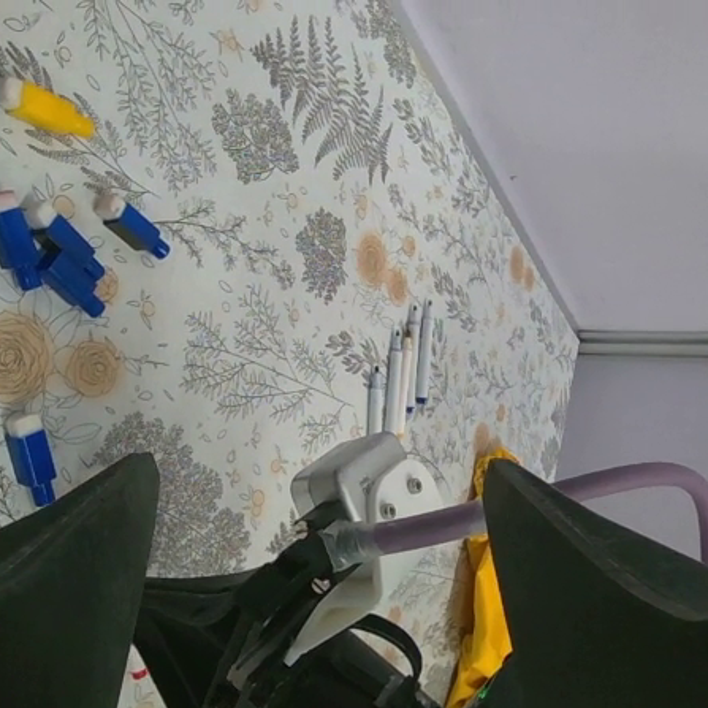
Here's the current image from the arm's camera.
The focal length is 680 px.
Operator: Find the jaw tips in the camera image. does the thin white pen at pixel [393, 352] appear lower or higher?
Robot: Higher.
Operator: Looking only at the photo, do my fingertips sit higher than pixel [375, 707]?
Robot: Yes.
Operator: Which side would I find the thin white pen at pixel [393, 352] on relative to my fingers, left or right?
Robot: Right.
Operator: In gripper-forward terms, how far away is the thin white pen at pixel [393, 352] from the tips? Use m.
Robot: ~0.285 meters.
